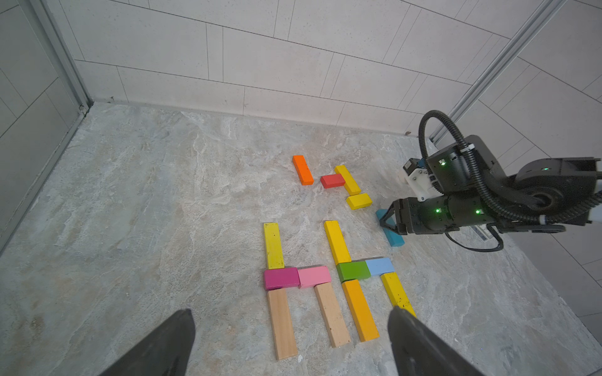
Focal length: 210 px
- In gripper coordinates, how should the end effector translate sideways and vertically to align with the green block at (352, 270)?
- In the gripper's own frame, pointing the fingers straight at the green block at (352, 270) calls for a shift of 11.3 cm to the right and 20.8 cm down.
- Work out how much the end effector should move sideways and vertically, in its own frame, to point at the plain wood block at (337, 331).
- Aligning the claw with the plain wood block at (337, 331) in the end effector's frame takes 7.1 cm to the right and 23.6 cm down.
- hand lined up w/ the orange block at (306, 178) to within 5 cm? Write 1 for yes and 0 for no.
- 0
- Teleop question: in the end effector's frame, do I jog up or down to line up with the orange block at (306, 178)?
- For pointing at the orange block at (306, 178), the required vertical shift in the gripper's frame is down.
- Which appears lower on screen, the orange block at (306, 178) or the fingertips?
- In the photo, the fingertips appear lower than the orange block at (306, 178).
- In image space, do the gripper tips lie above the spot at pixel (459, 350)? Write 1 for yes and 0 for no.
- 1.
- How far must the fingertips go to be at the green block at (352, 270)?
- Looks like 33.2 cm.
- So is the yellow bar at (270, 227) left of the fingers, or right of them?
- Should be left.
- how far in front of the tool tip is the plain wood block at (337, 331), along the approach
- Close to 14.3 cm.
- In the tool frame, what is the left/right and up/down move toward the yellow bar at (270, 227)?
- The alignment correction needed for the yellow bar at (270, 227) in the gripper frame is 4.2 cm to the left and 14.4 cm down.
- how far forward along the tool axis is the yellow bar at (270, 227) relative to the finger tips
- 27.3 cm more.
